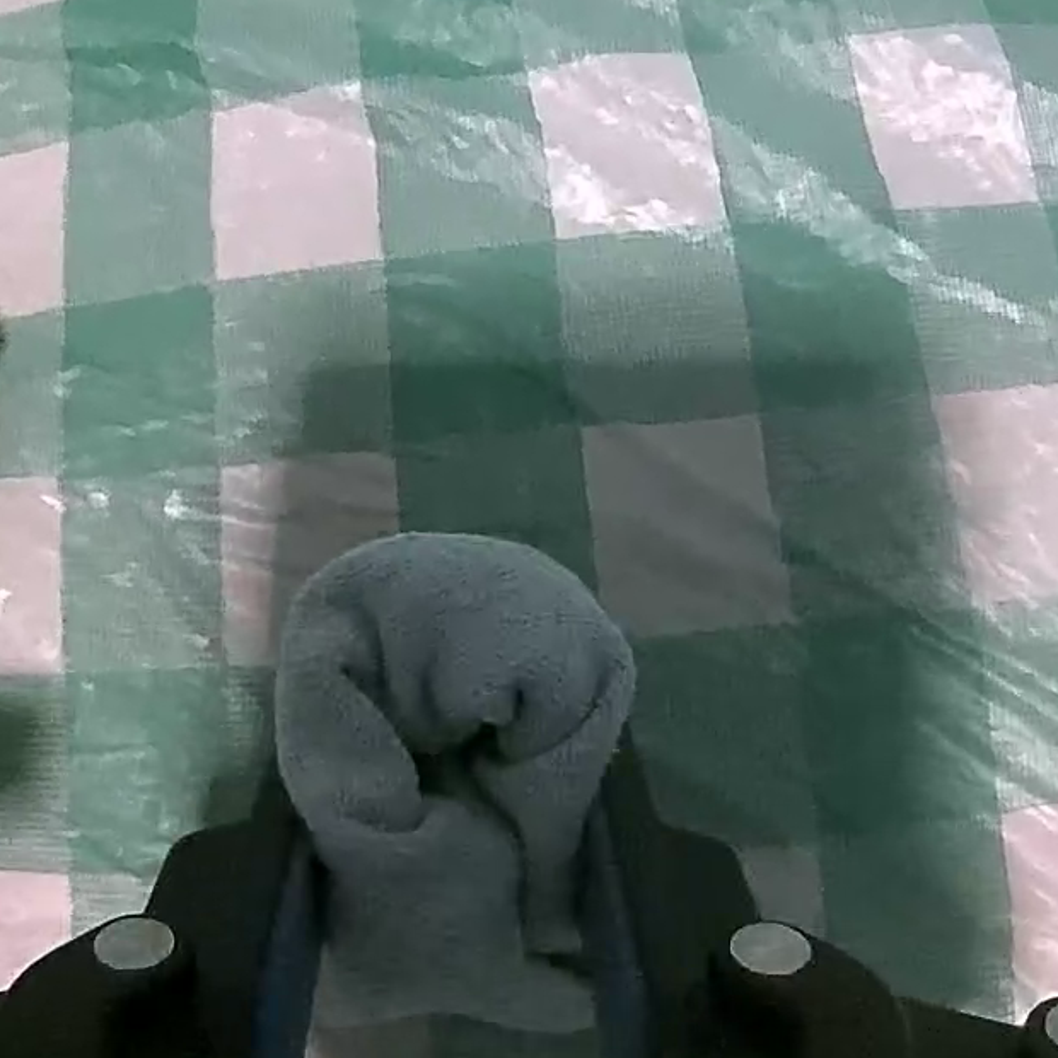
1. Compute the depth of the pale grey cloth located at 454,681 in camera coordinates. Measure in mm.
100 millimeters
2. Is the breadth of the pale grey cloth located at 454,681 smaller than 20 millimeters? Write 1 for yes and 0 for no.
0
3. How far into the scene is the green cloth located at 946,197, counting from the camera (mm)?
164 millimeters
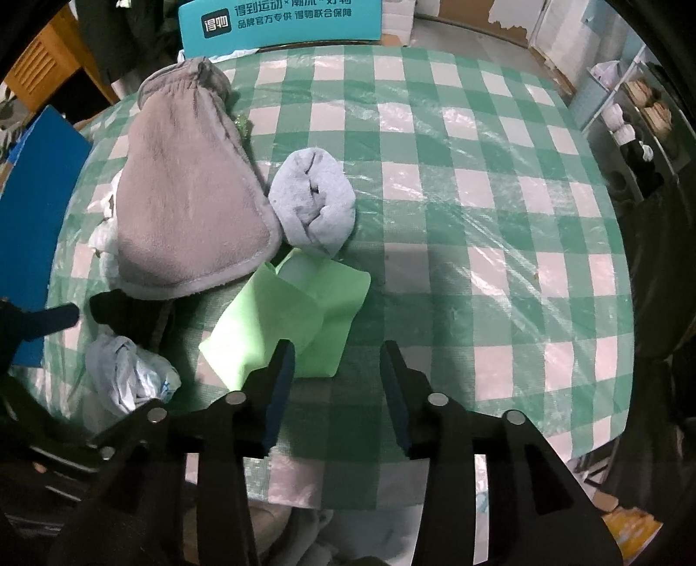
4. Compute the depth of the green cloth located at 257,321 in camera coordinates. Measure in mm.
129 millimeters
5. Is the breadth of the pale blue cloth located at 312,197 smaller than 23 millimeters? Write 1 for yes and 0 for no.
0
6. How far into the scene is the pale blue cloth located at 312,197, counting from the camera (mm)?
144 millimeters
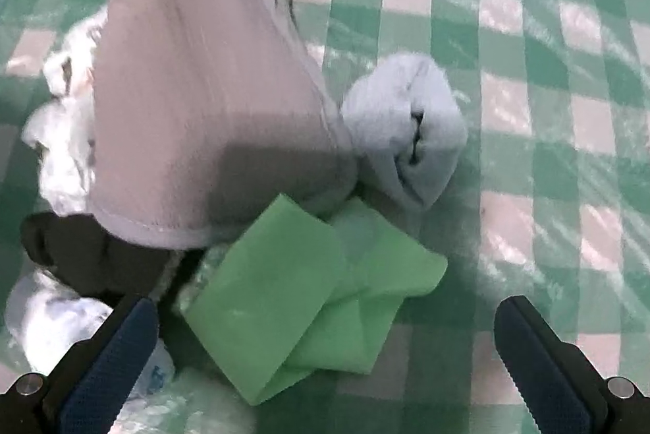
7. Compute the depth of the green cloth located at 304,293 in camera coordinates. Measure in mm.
144 millimeters
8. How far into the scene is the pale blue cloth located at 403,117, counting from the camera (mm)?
158 millimeters
